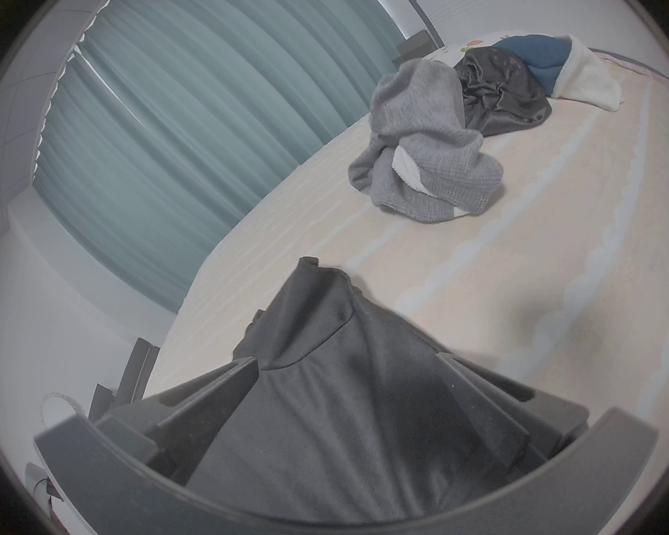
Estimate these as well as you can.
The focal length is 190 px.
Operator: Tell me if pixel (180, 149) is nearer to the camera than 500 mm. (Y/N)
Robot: N
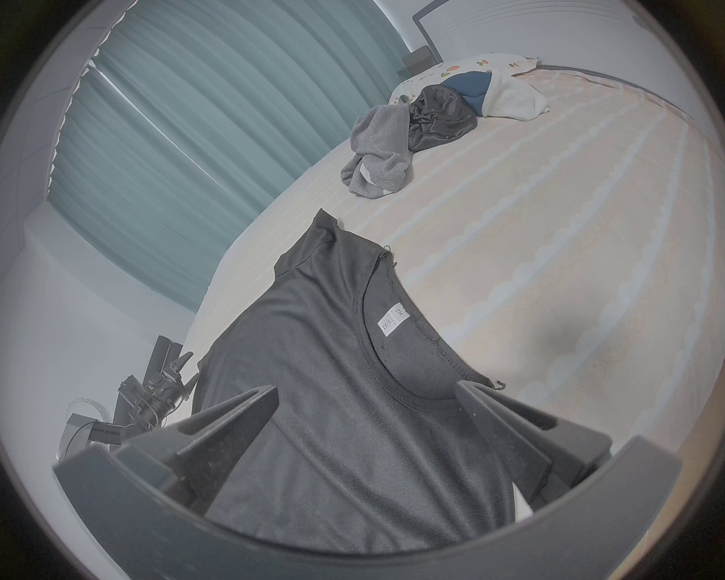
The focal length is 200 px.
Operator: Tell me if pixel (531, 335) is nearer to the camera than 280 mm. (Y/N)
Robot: Y
